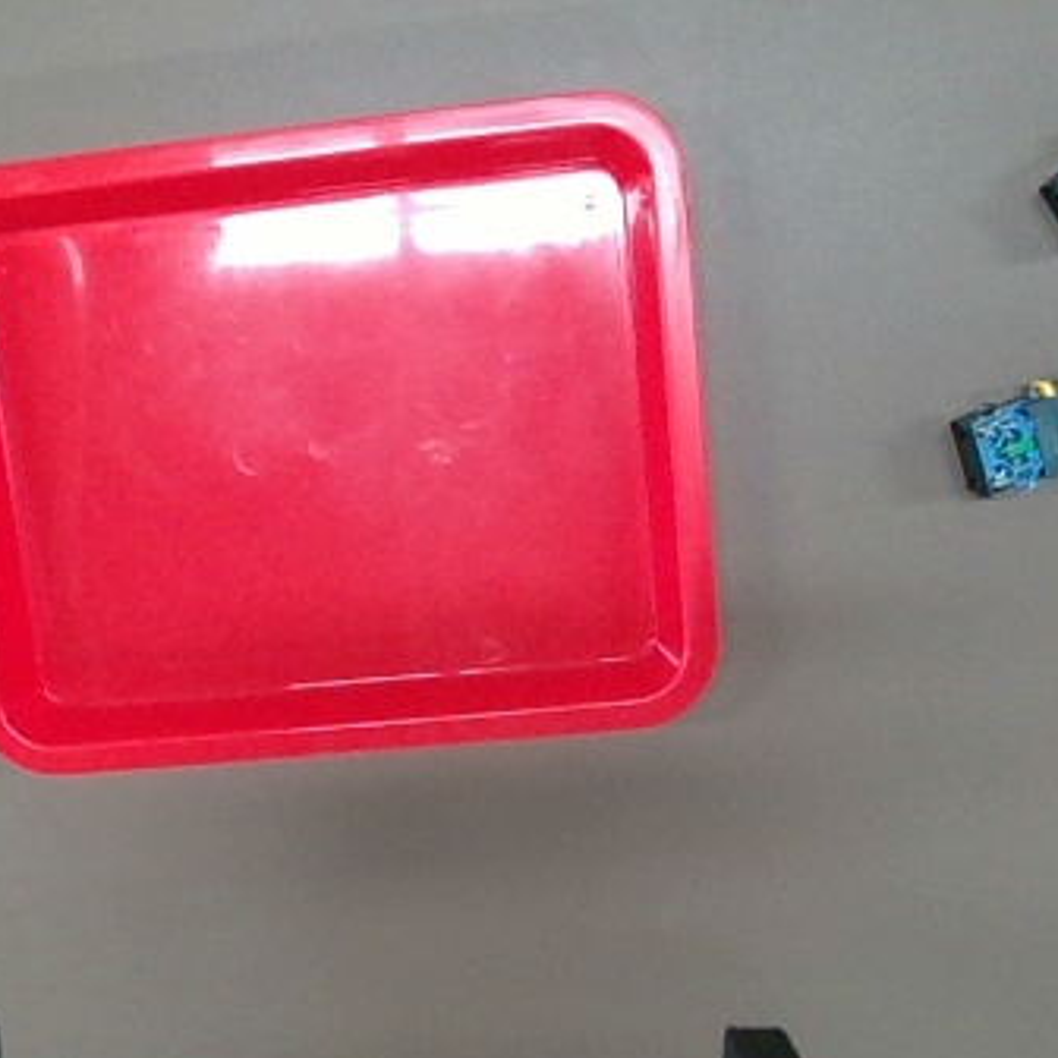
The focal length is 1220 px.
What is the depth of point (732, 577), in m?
0.546
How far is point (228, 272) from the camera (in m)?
0.534
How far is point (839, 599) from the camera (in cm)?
54.4
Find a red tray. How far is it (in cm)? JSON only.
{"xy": [310, 420], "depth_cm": 54.3}
